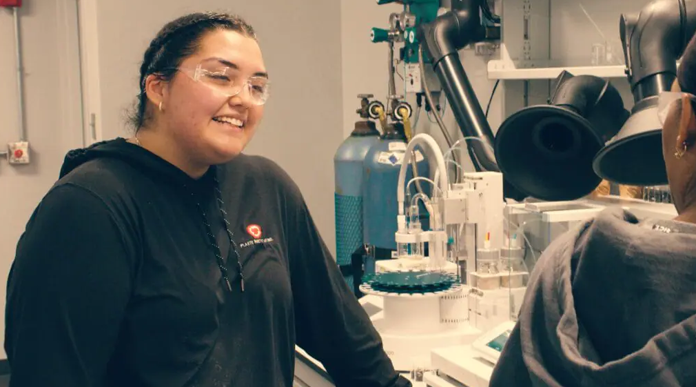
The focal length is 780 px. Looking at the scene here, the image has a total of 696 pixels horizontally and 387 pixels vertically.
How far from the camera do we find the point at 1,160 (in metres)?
4.14

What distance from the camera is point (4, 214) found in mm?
4158

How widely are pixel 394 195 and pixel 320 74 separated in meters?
0.98

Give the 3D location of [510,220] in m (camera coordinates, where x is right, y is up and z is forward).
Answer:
(0.40, -0.07, 1.92)

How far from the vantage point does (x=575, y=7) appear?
2.29 meters

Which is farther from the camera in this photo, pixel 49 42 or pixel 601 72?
pixel 49 42

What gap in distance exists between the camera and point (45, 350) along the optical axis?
133cm

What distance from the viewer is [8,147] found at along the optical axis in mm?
4138

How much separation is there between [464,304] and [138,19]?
201 cm

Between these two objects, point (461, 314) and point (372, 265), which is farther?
point (372, 265)

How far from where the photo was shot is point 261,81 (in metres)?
1.59

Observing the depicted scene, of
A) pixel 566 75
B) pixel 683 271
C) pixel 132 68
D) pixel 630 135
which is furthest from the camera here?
pixel 132 68

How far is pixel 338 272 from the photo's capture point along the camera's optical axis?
180 centimetres

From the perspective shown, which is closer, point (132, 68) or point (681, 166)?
point (681, 166)

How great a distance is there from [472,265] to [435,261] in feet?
0.32

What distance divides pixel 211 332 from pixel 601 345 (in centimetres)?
84

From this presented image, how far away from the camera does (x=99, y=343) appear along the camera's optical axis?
1368 mm

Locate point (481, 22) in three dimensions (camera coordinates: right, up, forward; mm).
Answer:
(435, 558, 2538)

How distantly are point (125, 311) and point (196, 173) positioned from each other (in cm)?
32

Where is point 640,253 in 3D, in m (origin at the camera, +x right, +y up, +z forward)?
(0.30, -0.06, 0.79)

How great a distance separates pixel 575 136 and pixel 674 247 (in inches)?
22.9

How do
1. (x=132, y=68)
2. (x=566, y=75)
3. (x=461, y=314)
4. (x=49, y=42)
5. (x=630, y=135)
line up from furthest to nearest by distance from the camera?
(x=49, y=42) > (x=132, y=68) > (x=461, y=314) > (x=566, y=75) > (x=630, y=135)

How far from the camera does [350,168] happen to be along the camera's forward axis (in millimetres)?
3147
